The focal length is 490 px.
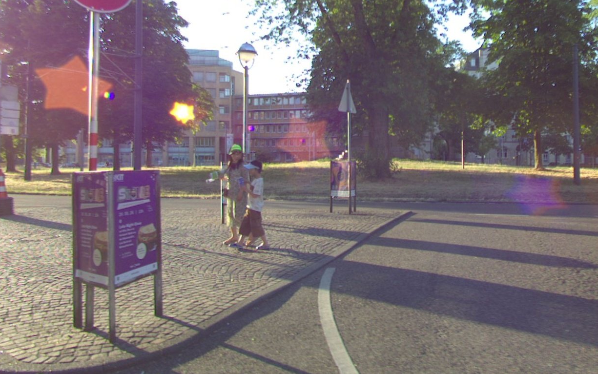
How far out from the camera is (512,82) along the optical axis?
90.1 feet

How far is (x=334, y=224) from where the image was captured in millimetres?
10051

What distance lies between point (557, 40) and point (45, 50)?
31.0 m

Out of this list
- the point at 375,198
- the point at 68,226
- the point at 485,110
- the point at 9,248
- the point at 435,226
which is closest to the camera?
the point at 9,248

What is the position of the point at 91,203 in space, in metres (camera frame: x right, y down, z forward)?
(-7.04, 0.50, 17.77)

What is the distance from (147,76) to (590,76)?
86.8 ft

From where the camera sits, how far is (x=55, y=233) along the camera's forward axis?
9994 mm

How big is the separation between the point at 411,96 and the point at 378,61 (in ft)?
7.19

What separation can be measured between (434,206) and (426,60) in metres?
11.5

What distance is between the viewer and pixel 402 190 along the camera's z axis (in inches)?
845

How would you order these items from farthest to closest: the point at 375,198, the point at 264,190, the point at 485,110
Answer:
1. the point at 485,110
2. the point at 375,198
3. the point at 264,190

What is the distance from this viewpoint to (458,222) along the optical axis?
10208 mm

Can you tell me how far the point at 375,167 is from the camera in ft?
78.2

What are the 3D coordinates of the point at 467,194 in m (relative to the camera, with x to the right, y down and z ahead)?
(7.21, 0.34, 20.17)

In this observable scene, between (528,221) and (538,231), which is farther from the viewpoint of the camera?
(528,221)

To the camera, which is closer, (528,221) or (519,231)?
(519,231)

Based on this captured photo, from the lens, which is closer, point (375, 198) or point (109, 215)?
point (109, 215)

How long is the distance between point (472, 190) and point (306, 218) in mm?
12497

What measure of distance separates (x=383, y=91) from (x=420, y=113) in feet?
7.69

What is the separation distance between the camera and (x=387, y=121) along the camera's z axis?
948 inches

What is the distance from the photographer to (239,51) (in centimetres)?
1003

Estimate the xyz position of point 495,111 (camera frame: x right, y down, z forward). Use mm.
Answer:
(12772, -4696, 30118)

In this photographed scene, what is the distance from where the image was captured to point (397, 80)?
72.4 ft
